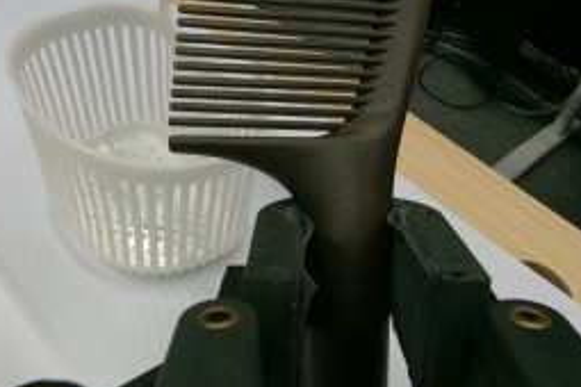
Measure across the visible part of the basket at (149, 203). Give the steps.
Actual span ≈ 15.5 cm
Opposite edges: (91, 7), (180, 270)
Span in pixels = √((180 − 91)² + (270 − 7)²) = 278 px
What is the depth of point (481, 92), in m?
1.654
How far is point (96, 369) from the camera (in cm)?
23.6
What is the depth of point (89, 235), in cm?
25.3
